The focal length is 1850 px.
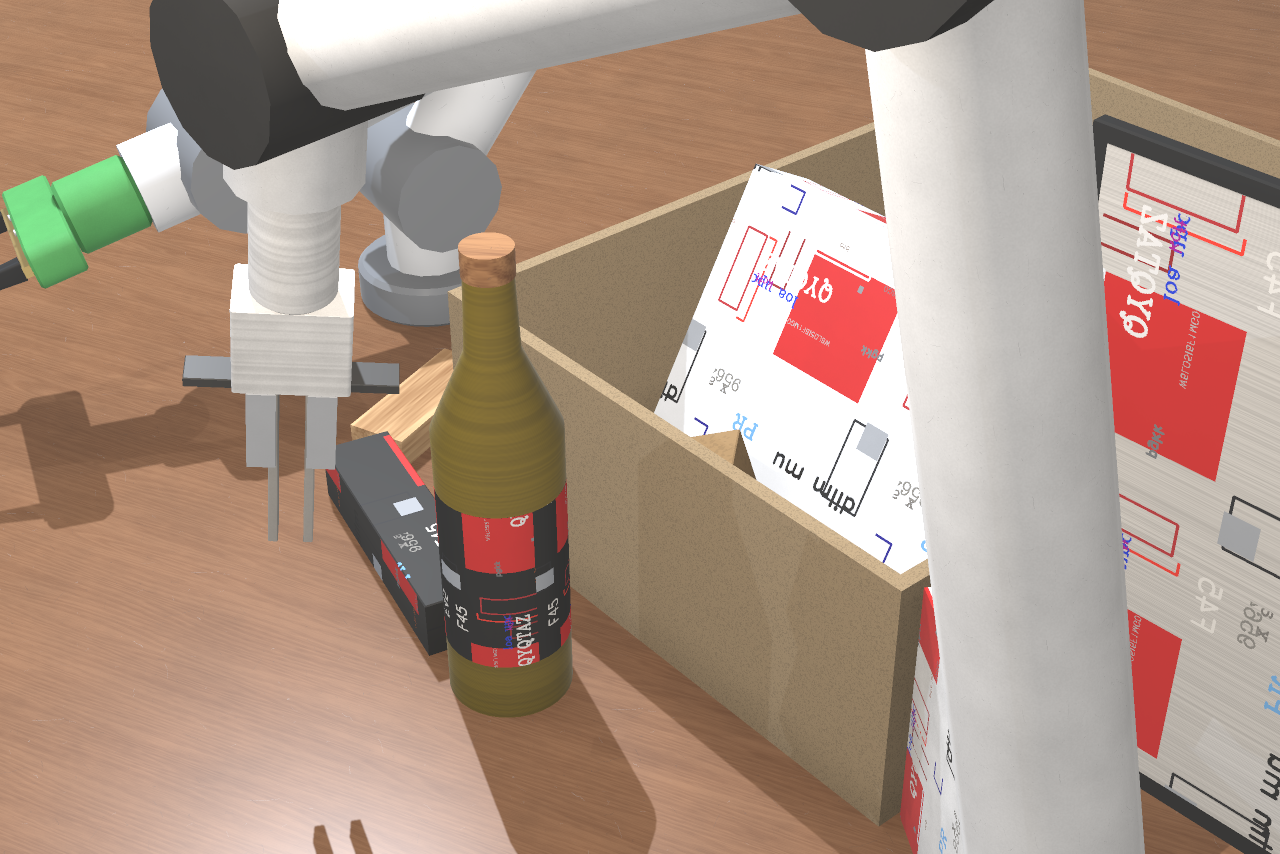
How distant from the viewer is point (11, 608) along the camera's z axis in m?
1.197

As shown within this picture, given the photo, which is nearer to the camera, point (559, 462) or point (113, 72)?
point (559, 462)

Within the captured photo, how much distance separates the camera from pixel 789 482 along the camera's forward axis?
47.96 inches

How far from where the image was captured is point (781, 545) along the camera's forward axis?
3.306 ft

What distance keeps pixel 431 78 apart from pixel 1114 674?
1.123 ft

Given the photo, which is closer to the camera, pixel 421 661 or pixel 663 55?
pixel 421 661

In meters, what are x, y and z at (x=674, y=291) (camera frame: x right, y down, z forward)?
(0.025, -0.097, 1.323)

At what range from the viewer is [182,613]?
1.192 meters

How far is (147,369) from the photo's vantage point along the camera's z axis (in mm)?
1435

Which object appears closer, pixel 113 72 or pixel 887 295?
pixel 887 295

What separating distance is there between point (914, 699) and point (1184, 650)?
15.4 cm

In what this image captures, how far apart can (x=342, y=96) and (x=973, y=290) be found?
0.319m

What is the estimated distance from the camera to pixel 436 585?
1150mm

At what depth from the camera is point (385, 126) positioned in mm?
1456

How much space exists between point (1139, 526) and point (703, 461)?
257 mm

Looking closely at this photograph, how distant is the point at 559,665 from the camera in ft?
3.637

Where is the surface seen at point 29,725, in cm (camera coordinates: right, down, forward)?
(-36.6, 17.9, 110.6)
